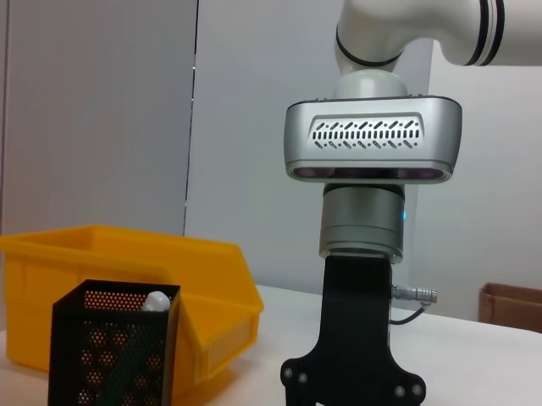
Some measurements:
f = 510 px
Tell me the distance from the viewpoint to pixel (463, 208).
about 258.8 centimeters
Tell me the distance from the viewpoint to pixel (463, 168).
about 255.5 centimeters
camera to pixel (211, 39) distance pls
about 90.2 centimeters
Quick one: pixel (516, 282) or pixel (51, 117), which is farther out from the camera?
pixel (516, 282)
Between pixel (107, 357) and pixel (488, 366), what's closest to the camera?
pixel (107, 357)
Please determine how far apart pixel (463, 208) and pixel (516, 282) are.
about 44.7 centimeters
